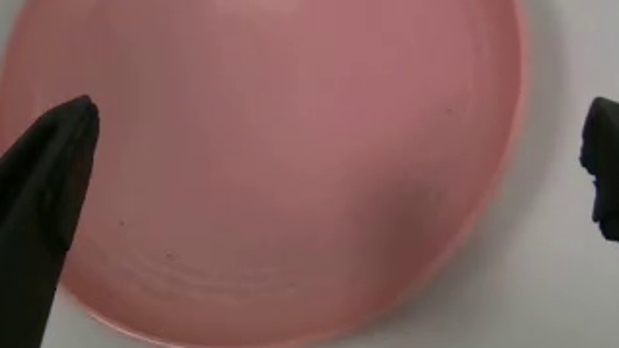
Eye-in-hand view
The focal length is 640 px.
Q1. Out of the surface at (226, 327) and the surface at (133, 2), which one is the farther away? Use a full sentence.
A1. Of the surface at (226, 327) and the surface at (133, 2), the one farther from the camera is the surface at (133, 2).

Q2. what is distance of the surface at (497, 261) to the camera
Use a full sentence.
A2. The camera sees the surface at (497, 261) at a depth of 0.177 meters.

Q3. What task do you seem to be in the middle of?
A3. Possibly reaching for a dish

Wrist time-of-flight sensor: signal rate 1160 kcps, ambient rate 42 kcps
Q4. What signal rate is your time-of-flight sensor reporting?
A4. 1160 kcps

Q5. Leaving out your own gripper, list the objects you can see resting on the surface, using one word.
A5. Plate

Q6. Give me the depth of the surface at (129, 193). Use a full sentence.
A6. The scene depth at the surface at (129, 193) is 0.207 meters.

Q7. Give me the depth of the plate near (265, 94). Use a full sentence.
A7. The scene depth at the plate near (265, 94) is 0.208 meters.

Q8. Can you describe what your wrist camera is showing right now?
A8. A round pink dish, like a plate or shallow bowl, fills most of the view and rests on a pale surface. It looks empty apart from a few tiny dark specks, and a soft shadow falls across its lower right. Dark gripper fingers show at the left and right edges.

